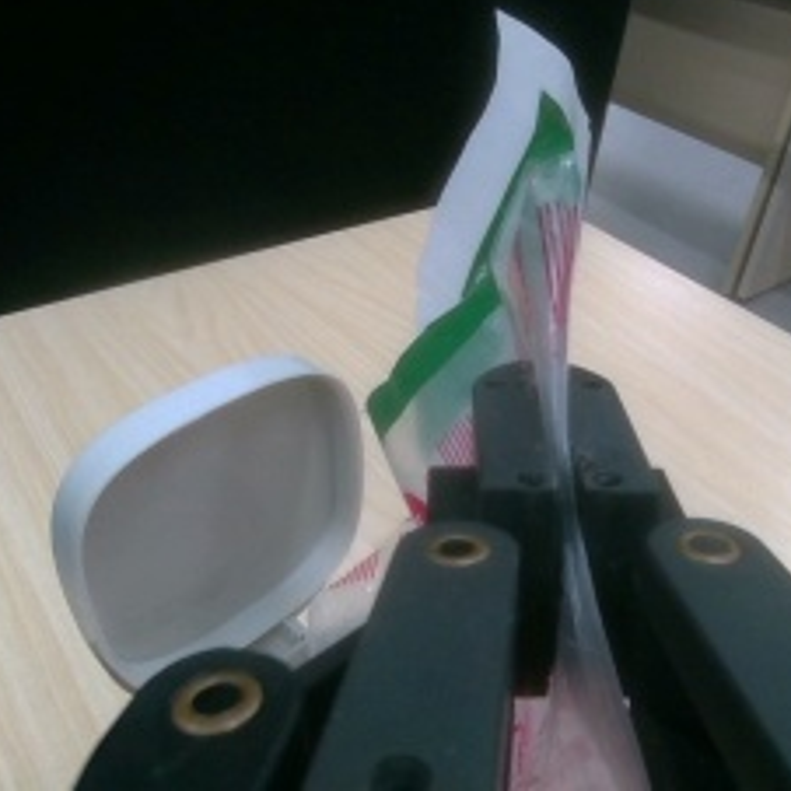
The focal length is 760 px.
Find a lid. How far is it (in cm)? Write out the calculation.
Position in the image: (215, 498)
Edge pixels: (64, 586), (362, 447)
Size in the image = sqrt((362 - 64)**2 + (586 - 447)**2) = 329 px
True size ~ 7.7 cm
Distance = focal length * true size / size in the image = 760 * 7.7 / 329 = 17.8 cm
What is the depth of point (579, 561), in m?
0.079
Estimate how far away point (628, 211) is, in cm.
217.0
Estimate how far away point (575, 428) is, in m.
0.093
